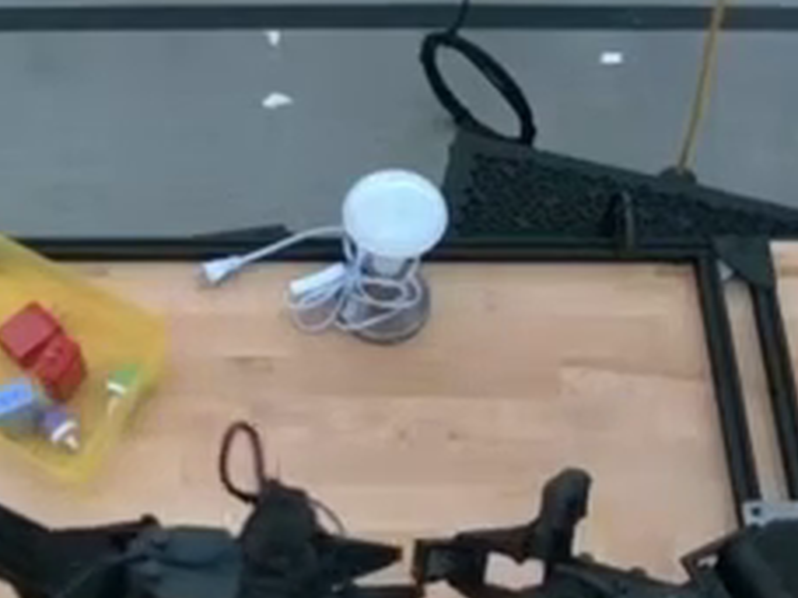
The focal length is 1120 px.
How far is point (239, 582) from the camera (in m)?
0.809
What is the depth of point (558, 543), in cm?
82.5
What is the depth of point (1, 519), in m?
0.757
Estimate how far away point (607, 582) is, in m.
0.801
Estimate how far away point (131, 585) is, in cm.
78.4
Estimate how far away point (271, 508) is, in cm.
80.8
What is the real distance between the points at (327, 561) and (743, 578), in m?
0.307
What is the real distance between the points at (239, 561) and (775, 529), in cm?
37.4
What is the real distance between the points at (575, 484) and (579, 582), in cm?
6.9
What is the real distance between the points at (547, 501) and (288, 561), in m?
0.191
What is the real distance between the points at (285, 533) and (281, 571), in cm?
3.1
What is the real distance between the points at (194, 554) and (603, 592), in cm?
29.1
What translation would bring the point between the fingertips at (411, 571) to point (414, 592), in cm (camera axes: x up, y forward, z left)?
-1.2, -3.0, 0.1
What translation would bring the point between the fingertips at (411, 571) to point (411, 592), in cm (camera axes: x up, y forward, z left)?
-1.1, -3.2, 0.4
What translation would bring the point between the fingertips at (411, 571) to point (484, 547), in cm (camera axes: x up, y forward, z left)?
2.2, -2.4, -5.3
